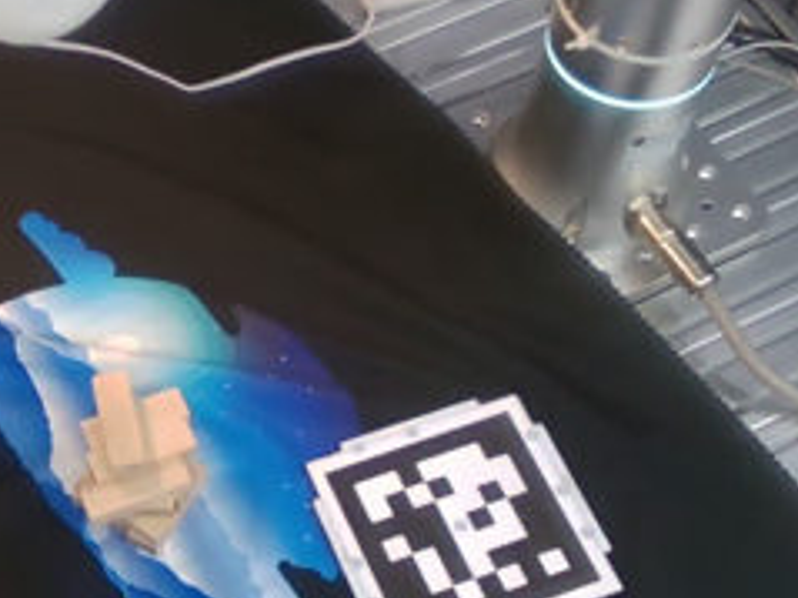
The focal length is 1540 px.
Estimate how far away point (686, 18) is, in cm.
101.5
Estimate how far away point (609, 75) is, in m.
1.071
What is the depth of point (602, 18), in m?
1.036
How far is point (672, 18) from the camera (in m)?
1.014
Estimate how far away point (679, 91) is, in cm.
108.4
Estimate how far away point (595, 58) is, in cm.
106.6
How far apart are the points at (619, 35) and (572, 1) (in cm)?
4.3
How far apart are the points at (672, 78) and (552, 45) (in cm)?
9.1
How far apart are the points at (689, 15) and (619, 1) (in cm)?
4.6
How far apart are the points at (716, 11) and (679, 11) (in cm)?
3.0
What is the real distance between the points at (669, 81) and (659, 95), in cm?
1.3
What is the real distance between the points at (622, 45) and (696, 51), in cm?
5.2
